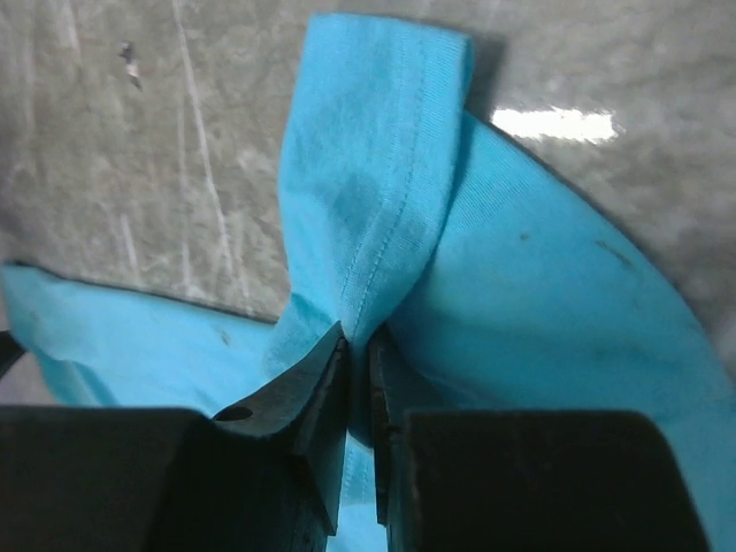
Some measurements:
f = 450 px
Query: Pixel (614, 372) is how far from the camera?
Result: 10.4 centimeters
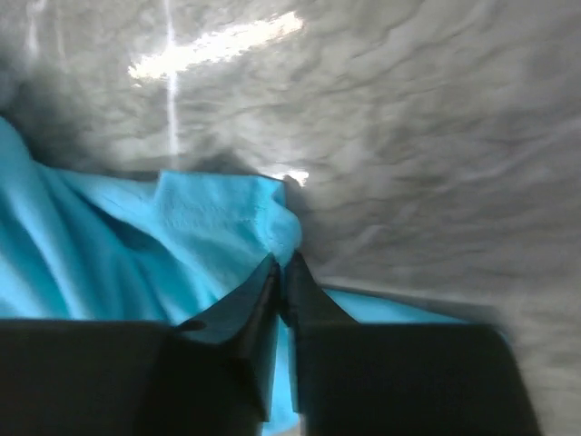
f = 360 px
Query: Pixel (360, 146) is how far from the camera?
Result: 12.5 centimeters
